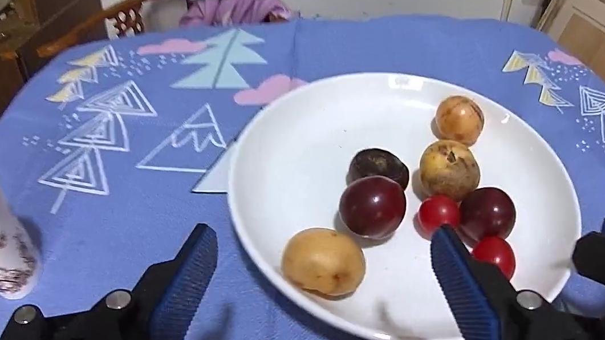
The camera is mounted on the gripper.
If this photo were rotated 180 degrees, which side of the red tomato at (491, 249) would the tan round fruit at (323, 259) be on: right or left?
=> right
If the image were mirrored left-to-right, which side would the red tomato at (491, 249) be on relative to the tan round fruit at (323, 259), left or right?
=> left
